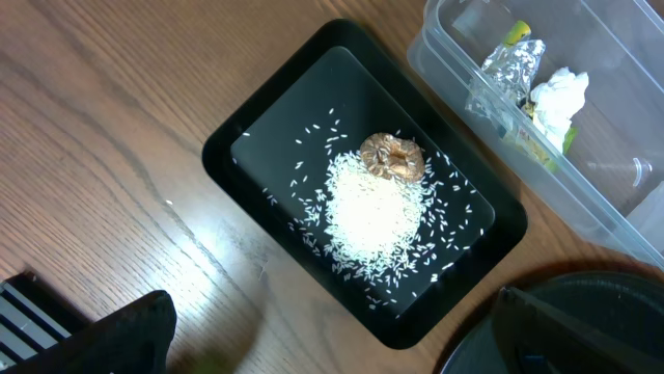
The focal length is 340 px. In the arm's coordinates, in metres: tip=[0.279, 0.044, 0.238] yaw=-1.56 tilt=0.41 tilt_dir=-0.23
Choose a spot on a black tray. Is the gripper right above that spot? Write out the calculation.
Black tray: pixel (339, 76)
Spot straight below the gripper: (307, 207)
Gap right in the picture ≈ 0.030 m
Gap up in the picture ≈ 0.130 m
Picture right, in the arm's axes = (cos(yaw), sin(yaw)) = (cos(-1.56), sin(-1.56)) = (0.011, -1.000)
Picture up, in the arm's axes = (-sin(yaw), cos(yaw)) = (1.000, 0.011)
Move = gap right · picture right + gap up · picture up = 0.030 · (0.011, -1.000) + 0.130 · (1.000, 0.011) = (0.130, -0.029) m
Target = tip + move = (0.279, 0.044) + (0.130, -0.029) = (0.409, 0.015) m
Length of the move = √(0.130² + (-0.029)²) = 0.133 m
Lined up (within 0.02 m)? 0.133 ≥ 0.02, so no
